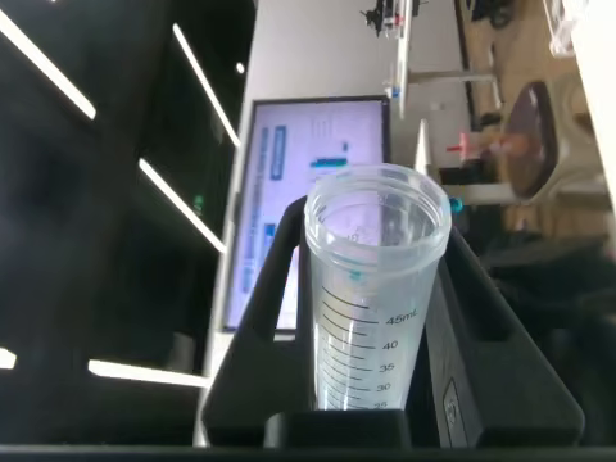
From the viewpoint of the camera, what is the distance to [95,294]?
375.3 centimetres

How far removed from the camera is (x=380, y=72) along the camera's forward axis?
3624mm

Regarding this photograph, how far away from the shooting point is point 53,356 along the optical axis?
3.410 metres

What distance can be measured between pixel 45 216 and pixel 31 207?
0.126 m

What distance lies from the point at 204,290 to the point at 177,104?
2163mm

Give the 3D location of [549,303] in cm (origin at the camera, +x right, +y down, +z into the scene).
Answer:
(49.2, 14.7, 81.5)

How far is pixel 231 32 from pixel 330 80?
2678 millimetres

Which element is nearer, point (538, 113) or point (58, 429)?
point (538, 113)

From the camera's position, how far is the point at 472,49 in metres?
3.529

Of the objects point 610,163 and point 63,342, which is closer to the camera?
point 610,163

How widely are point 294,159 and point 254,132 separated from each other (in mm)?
493

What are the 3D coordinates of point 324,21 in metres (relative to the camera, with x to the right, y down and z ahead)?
(0.157, -2.001, 3.923)

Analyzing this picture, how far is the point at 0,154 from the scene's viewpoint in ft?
10.322

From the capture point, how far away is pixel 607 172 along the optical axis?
1.029 feet

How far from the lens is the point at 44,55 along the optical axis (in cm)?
344.2

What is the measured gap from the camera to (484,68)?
3158mm

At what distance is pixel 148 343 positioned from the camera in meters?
4.216

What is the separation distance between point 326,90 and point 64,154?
229.8 cm

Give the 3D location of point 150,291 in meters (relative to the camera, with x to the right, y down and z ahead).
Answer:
(-1.587, 0.617, 4.282)

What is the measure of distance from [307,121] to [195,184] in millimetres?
2023

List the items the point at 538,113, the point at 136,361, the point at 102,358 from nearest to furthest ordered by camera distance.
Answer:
the point at 538,113
the point at 102,358
the point at 136,361

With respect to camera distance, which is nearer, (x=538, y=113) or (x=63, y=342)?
(x=538, y=113)

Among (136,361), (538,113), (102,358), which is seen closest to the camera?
(538,113)
